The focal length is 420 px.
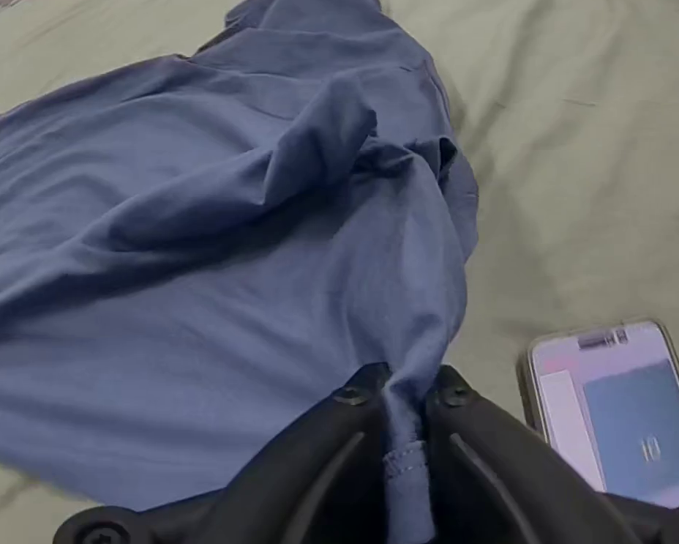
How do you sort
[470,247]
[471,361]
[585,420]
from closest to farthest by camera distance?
[585,420] < [471,361] < [470,247]

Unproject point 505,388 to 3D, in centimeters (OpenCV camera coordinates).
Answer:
(6.8, 5.2, 16.5)

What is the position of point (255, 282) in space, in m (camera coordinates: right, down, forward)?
(-0.034, 0.005, 0.167)

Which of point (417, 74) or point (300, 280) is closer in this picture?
point (300, 280)

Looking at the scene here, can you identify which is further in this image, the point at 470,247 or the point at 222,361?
the point at 470,247

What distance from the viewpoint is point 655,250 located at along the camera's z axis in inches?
6.95

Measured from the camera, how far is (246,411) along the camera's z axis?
0.471 feet

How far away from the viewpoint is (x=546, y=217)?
200 mm

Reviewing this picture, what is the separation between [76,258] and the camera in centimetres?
17.4

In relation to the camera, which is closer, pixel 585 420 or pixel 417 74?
pixel 585 420

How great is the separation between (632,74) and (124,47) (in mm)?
517

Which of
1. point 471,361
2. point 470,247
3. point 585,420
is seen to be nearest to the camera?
point 585,420

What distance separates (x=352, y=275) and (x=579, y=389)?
0.105 metres

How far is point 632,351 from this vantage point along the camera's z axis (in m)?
0.152

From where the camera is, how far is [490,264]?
194 millimetres

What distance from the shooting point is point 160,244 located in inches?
7.08

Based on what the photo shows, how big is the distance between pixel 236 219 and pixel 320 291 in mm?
52

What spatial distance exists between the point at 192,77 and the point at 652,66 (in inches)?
14.88

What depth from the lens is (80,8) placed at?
540 millimetres

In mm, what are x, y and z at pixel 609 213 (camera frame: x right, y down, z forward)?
(147, -28, 193)

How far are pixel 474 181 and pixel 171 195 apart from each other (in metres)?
0.156

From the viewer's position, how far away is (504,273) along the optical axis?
190 millimetres

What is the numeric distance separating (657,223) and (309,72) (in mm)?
226
